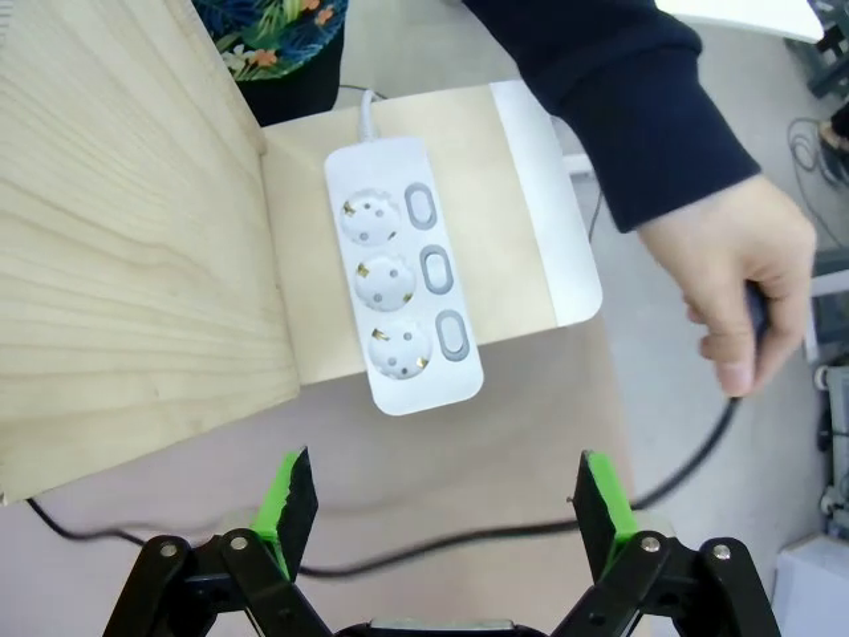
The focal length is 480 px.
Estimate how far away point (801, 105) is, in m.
1.490
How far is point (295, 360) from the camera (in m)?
0.327
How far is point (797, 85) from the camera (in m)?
1.499
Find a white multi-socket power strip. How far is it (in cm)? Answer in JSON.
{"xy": [414, 325], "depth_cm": 29.2}
